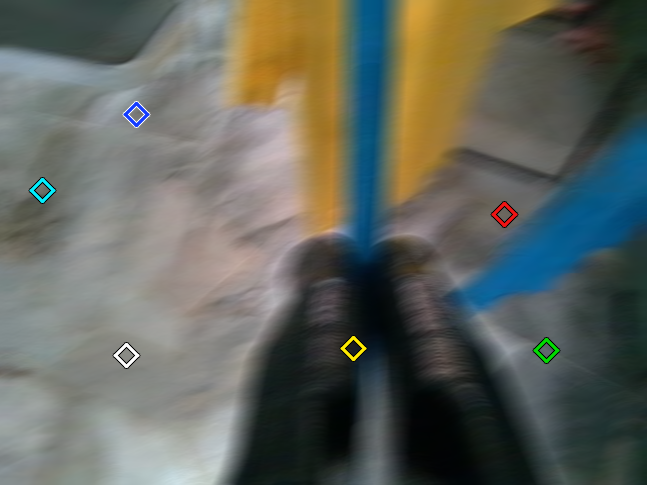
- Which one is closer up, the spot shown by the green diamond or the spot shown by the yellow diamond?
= spot shown by the yellow diamond
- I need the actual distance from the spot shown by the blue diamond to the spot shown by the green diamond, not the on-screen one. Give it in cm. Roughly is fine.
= 118
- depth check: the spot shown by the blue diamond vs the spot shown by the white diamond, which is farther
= spot shown by the blue diamond
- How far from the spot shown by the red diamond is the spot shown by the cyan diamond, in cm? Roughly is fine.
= 113
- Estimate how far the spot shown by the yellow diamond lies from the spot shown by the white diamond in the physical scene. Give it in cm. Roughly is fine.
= 88
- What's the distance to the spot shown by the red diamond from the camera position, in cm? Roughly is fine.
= 103
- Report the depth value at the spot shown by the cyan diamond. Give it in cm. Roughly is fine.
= 99
